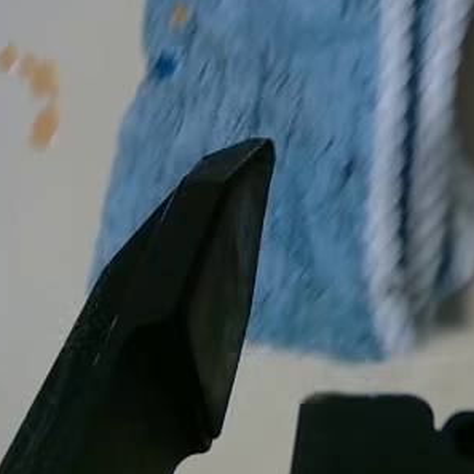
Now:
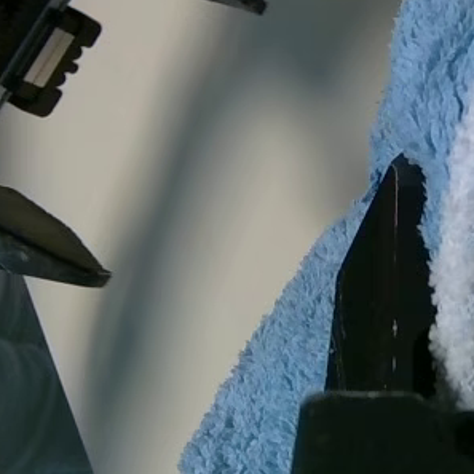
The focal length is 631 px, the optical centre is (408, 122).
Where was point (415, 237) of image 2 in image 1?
on the gripper
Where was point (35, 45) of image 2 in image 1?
out of view
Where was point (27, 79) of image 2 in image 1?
out of view
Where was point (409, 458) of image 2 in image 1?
on the gripper
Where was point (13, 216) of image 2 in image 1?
out of view
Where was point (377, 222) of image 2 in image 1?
on the gripper
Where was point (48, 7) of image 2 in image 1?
out of view
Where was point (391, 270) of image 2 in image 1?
on the gripper
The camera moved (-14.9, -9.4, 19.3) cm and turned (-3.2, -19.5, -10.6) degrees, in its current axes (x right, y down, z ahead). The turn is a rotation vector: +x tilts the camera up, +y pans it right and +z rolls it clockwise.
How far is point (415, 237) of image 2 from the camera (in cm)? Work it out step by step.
Same point in image 1: it moves with the camera, so can't triangulate
Depth by eye ≈ 9.1 cm
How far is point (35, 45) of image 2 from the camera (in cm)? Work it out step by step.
Same point in image 1: out of view, so can't triangulate
Depth by eye ≈ 19.7 cm
